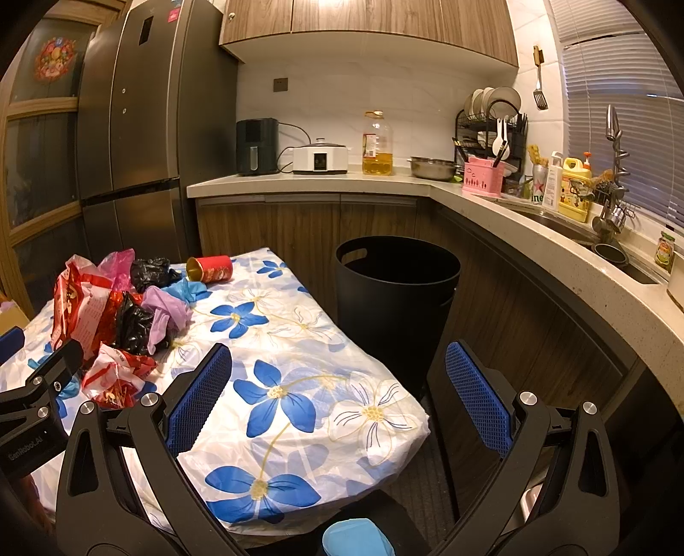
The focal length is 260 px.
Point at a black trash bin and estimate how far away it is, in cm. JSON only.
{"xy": [395, 294], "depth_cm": 35.4}
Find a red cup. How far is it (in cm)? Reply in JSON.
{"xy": [205, 269], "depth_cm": 44.3}
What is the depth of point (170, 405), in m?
0.063
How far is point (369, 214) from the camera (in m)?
0.978
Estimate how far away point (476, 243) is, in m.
0.606
